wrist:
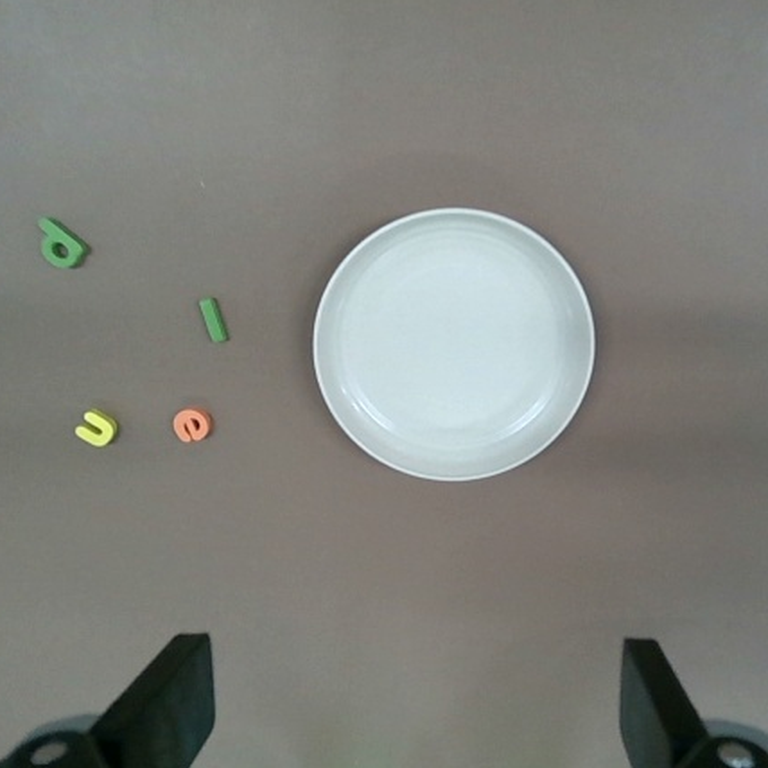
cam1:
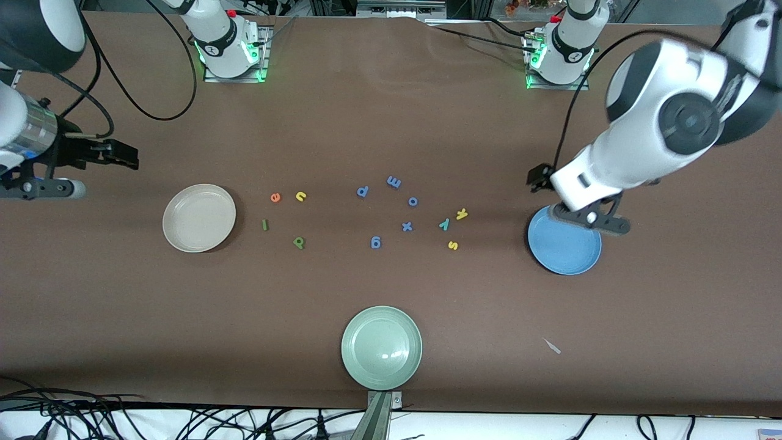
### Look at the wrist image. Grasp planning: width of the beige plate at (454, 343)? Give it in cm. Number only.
20.0

